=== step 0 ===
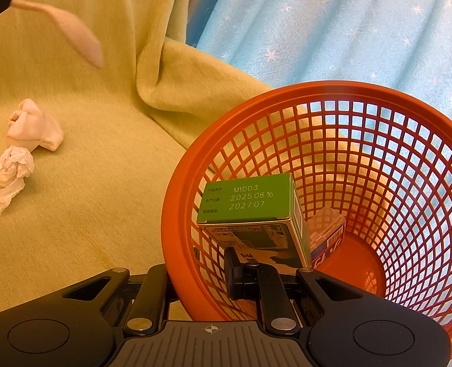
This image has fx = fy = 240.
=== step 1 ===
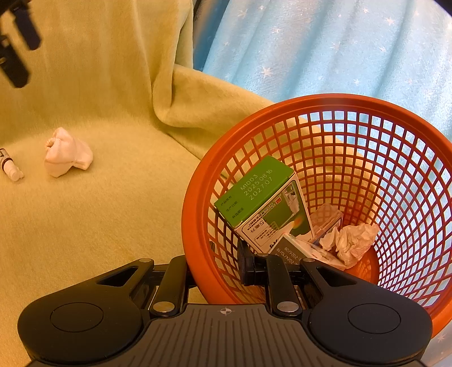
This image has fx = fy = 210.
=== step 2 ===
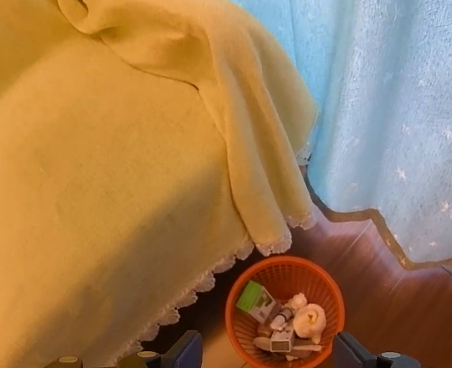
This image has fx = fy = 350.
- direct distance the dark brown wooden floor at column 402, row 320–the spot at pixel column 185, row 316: 46.2 centimetres.
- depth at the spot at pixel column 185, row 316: 69.4 centimetres.
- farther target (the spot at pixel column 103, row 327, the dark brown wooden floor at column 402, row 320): The dark brown wooden floor at column 402, row 320.
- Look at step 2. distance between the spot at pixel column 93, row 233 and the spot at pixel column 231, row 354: 40.6 centimetres.
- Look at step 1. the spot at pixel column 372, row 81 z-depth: 35.9 centimetres.
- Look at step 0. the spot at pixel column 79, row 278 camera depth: 19.1 centimetres.
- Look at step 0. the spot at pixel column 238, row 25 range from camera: 48.0 centimetres.
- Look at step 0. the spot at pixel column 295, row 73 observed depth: 47.6 centimetres.
